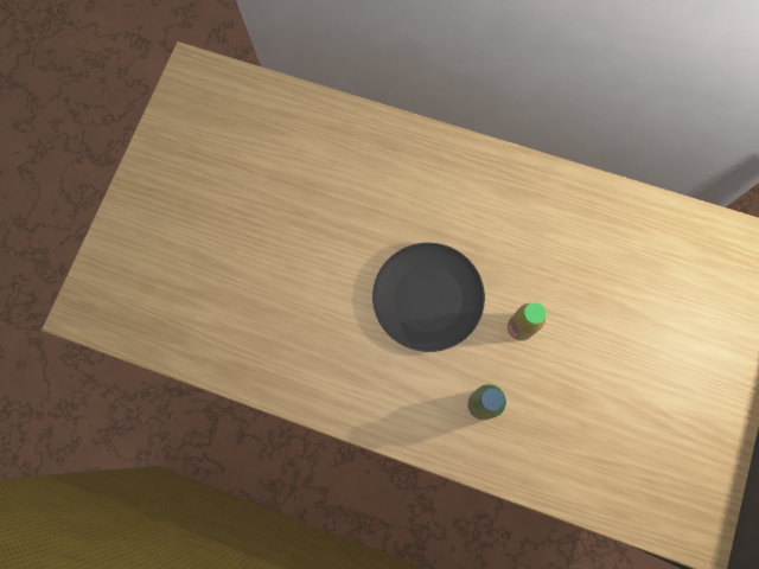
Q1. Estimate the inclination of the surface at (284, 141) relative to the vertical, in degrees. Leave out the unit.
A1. 90

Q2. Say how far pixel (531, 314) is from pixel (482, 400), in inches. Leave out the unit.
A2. 5.5

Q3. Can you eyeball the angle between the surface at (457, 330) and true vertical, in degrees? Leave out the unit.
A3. 66

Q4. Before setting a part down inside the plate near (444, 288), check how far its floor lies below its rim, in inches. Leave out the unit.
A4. 0.7

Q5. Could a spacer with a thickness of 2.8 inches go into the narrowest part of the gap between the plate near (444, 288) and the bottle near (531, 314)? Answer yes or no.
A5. No

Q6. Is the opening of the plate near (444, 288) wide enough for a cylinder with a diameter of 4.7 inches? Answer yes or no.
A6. Yes

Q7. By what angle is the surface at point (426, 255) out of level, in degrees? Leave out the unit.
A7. 24

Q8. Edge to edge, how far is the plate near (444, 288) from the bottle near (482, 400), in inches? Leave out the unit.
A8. 2.9

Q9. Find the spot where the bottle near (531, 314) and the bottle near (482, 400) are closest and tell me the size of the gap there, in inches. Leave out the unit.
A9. 3.6

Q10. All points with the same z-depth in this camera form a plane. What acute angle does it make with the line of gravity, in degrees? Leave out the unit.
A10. 76

